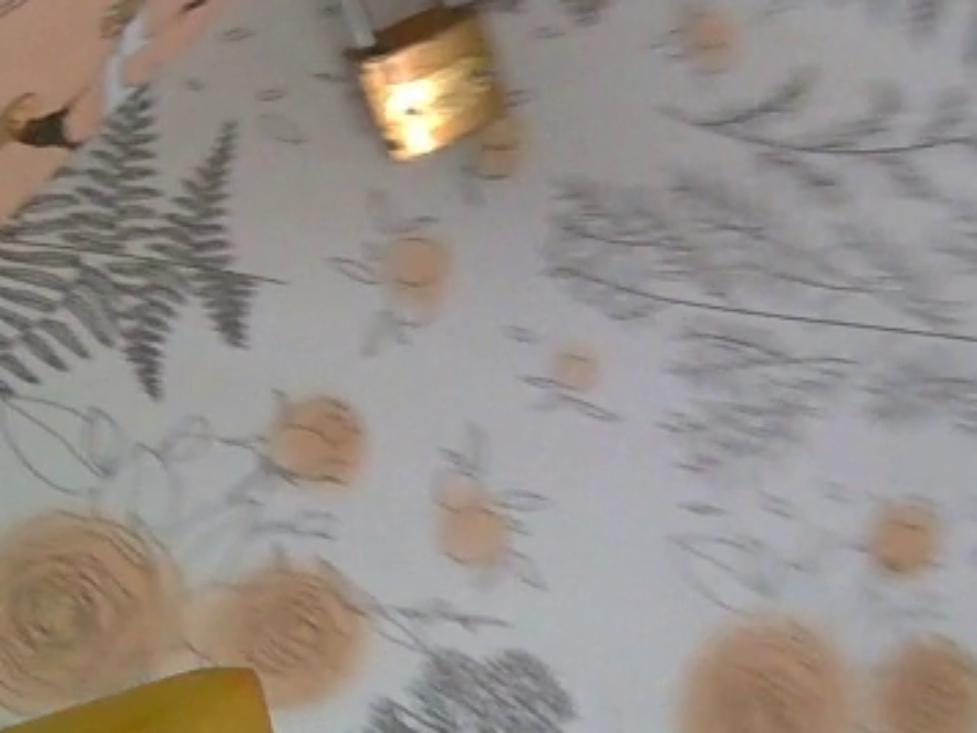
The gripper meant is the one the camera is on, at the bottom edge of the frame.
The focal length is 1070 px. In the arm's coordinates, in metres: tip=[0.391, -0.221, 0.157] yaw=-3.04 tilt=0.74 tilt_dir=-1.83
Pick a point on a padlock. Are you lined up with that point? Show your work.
Padlock: pixel (422, 83)
Spot straight below the gripper: (427, 638)
Error right in the image ≈ -0.006 m
Error up in the image ≈ 0.114 m
Image right, in the arm's axes = (cos(yaw), sin(yaw)) = (cos(-3.04), sin(-3.04)) = (-0.995, -0.101)
Image up, in the arm's axes = (-sin(yaw), cos(yaw)) = (0.101, -0.995)
Move = error right * image right + error up * image up = -0.006 * (-0.995, -0.101) + 0.114 * (0.101, -0.995) = (0.017, -0.113) m
New position = tip + move = (0.391, -0.221) + (0.017, -0.113) = (0.408, -0.334) m
Distance to move = sqrt(0.017^2 + (-0.113)^2) = 0.114 m
Lined up (within 0.02 m)? 0.114 >= 0.02, so no
